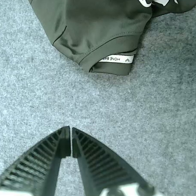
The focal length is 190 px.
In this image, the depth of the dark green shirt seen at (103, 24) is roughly 25.4 cm.
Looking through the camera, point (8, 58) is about 32.9 cm away.
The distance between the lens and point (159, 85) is 26.8 cm.
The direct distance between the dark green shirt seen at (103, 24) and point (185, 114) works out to 15.7 cm.
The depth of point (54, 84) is 30.8 cm.
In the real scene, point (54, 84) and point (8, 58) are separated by 10.0 cm, point to point.
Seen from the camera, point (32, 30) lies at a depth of 31.4 cm.
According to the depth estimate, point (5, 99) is 33.4 cm from the camera.
